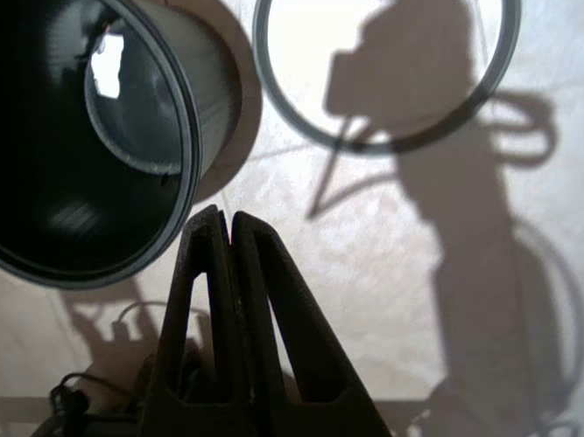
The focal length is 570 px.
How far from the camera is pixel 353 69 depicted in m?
0.625

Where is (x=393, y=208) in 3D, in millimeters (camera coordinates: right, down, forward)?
(111, -11, 672)

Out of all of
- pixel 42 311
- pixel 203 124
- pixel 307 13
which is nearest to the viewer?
pixel 203 124

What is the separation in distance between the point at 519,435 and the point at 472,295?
20.6 cm

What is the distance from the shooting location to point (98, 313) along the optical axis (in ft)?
2.552

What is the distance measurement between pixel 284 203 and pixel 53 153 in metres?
0.275

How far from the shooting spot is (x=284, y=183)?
67.8cm

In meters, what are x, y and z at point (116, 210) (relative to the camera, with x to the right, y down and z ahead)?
(-0.190, -0.010, 0.586)

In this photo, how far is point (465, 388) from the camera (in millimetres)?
737

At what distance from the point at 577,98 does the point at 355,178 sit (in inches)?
8.81

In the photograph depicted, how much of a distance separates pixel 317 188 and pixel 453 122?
0.158m

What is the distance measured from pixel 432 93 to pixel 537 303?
27.0 cm

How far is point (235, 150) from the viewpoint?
672 millimetres

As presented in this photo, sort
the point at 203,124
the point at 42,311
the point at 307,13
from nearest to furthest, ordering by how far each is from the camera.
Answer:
the point at 203,124
the point at 307,13
the point at 42,311

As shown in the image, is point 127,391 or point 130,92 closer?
point 130,92

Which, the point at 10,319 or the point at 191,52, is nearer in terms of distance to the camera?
the point at 191,52

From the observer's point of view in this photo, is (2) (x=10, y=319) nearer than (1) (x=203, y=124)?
No

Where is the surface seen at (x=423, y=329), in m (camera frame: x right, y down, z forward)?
(0.156, 0.136, 0.717)

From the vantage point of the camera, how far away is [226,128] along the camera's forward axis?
0.584m

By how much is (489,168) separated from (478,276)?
12.7cm

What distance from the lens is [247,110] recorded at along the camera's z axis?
25.75 inches

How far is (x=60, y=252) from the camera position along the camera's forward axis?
0.487 metres

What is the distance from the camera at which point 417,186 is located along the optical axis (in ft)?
2.165
